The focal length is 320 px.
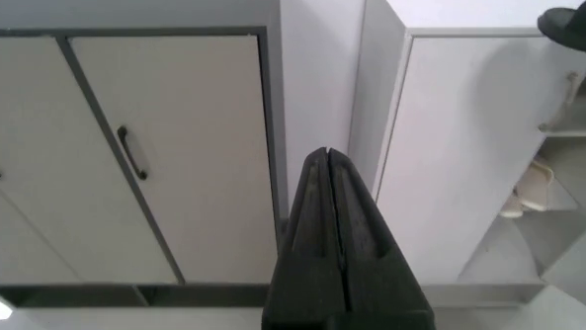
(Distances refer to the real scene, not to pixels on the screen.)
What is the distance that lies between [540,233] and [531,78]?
0.569 metres

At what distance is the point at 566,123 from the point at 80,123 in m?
0.809

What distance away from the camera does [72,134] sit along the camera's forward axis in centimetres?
50.3

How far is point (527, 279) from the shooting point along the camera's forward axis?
0.796m

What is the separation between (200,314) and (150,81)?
0.690m

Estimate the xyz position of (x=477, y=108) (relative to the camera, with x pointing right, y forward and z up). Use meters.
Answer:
(0.253, 0.447, 0.078)

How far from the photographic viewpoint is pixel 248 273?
760 millimetres

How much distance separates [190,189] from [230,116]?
177mm

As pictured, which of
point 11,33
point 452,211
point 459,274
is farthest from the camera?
point 459,274

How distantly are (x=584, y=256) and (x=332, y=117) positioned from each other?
24.44 inches

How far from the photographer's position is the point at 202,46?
0.401m

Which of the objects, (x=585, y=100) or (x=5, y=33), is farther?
(x=585, y=100)

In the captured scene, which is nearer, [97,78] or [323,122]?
[97,78]

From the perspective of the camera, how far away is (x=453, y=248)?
69.1 cm

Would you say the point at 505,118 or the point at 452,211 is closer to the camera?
the point at 505,118

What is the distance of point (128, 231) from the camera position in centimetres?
66.1

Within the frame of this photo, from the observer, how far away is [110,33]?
0.399 meters

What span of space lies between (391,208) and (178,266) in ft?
1.604

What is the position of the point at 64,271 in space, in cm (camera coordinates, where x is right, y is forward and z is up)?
(-54.3, 78.7, -25.3)

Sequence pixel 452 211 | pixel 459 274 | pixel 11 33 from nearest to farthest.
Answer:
pixel 11 33
pixel 452 211
pixel 459 274

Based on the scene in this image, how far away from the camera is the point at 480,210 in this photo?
0.602 metres

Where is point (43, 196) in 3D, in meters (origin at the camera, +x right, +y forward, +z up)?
(-0.453, 0.606, -0.057)

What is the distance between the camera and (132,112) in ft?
1.536
